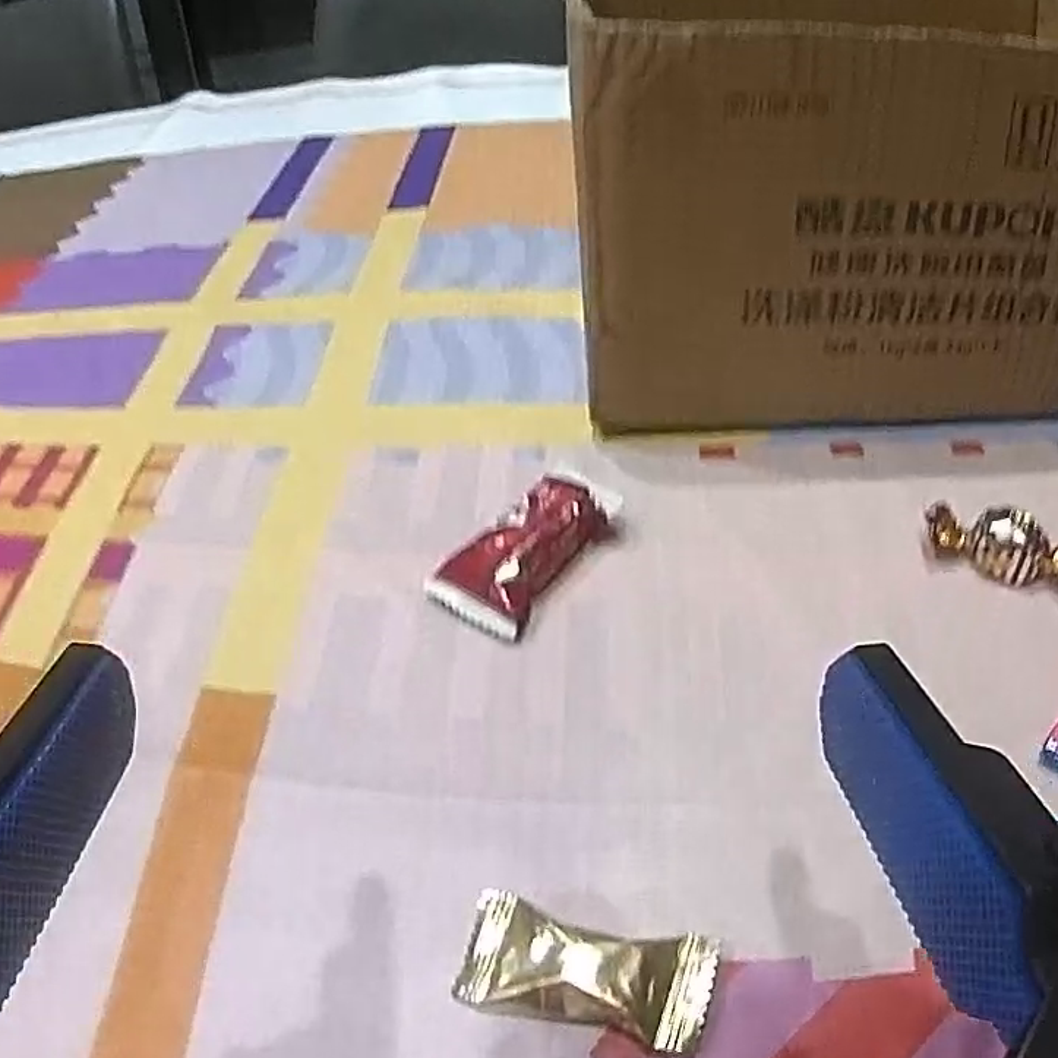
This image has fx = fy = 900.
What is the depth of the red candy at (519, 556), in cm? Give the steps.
Actual span: about 5.9 cm
Endpoints: (464, 619), (585, 481)
Span in pixels = sqrt((585 - 464)^2 + (619 - 481)^2) = 184 px
Depth = focal length * actual span / span in pixels = 900 * 5.9 / 184 = 28.9 cm
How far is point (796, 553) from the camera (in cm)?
27.8
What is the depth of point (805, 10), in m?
0.354
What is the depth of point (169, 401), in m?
0.381
